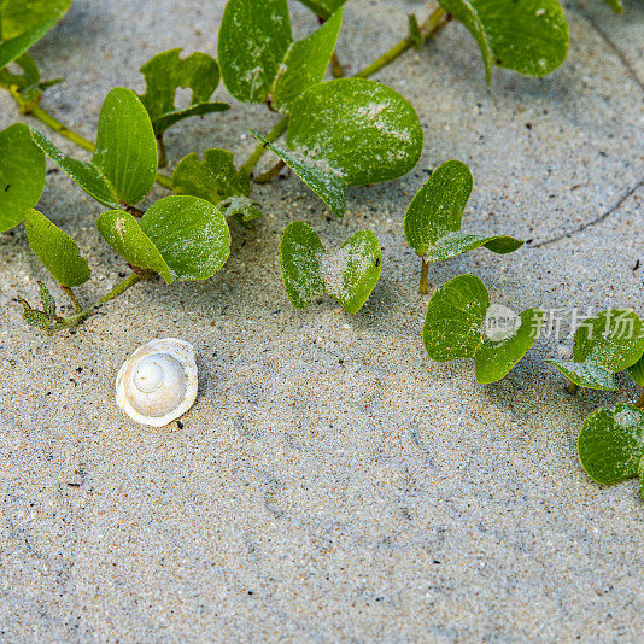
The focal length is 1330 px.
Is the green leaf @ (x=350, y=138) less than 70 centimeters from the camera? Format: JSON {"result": true}
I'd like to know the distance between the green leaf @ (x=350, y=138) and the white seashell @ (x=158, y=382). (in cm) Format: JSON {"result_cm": 13.5}
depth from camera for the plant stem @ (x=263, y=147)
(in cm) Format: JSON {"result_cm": 55.7}
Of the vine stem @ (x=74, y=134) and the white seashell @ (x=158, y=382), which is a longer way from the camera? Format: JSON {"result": "vine stem"}
